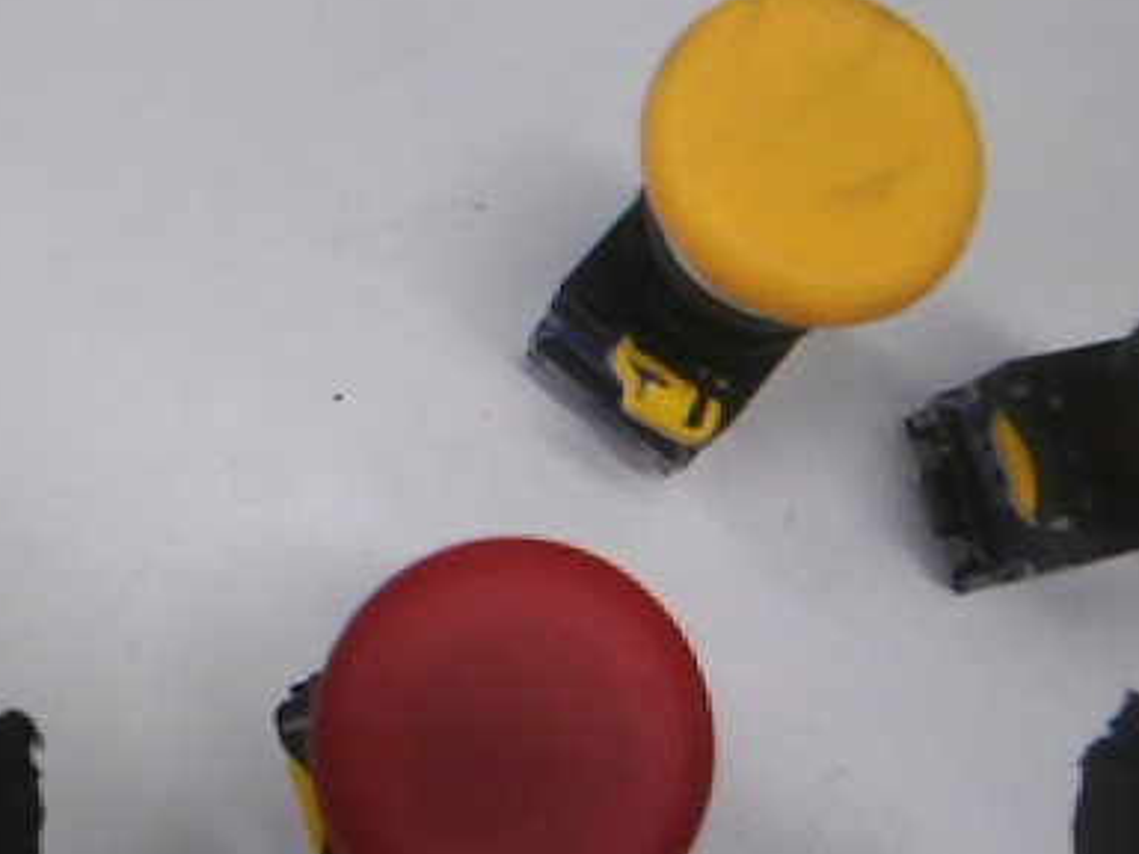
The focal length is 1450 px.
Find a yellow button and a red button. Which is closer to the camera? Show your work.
Yellow button: pixel (811, 131), depth ≈ 15.6 cm
Red button: pixel (514, 725), depth ≈ 13.5 cm
Compare the depths: 13.5 < 15.6
Answer: red button
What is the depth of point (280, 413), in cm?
21.4
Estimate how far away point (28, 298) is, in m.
0.210
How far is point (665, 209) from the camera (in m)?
0.155
